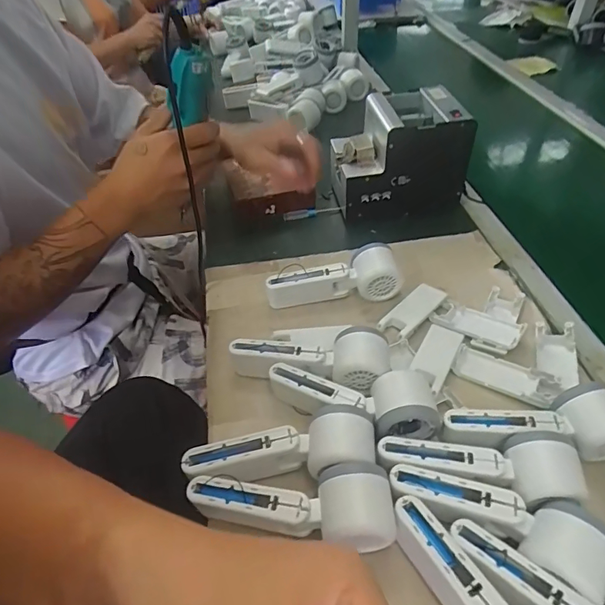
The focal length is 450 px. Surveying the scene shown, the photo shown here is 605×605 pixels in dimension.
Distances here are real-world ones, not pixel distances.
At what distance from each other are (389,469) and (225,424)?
0.17 m

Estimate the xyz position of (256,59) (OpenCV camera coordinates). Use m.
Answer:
(-0.108, -0.575, 1.064)

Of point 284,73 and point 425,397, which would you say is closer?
point 425,397

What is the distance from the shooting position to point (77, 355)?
671mm

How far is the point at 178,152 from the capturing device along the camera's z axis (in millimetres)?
495

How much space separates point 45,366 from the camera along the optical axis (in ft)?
2.22

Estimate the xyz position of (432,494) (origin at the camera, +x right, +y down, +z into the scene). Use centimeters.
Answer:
(10.5, 15.4, 36.1)

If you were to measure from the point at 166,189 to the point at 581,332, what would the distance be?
1.629 ft

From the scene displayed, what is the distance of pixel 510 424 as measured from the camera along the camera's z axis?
406mm

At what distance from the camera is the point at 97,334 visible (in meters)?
0.68

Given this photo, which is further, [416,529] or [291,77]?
[291,77]

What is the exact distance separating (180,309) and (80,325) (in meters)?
0.26

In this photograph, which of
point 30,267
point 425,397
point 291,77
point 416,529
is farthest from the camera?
point 291,77

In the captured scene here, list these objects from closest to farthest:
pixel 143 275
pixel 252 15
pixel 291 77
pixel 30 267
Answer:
1. pixel 30 267
2. pixel 143 275
3. pixel 291 77
4. pixel 252 15

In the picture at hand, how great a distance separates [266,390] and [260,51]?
90.0 cm

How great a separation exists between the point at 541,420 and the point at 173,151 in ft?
1.51

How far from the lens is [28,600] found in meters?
0.21

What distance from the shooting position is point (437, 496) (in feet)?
1.18

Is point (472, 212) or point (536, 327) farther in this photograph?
point (472, 212)

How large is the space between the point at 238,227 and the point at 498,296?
0.42 m

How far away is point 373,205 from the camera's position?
0.68 meters

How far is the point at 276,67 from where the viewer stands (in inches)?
41.22

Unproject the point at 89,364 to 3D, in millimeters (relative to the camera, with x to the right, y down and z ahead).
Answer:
(-323, 94, 683)
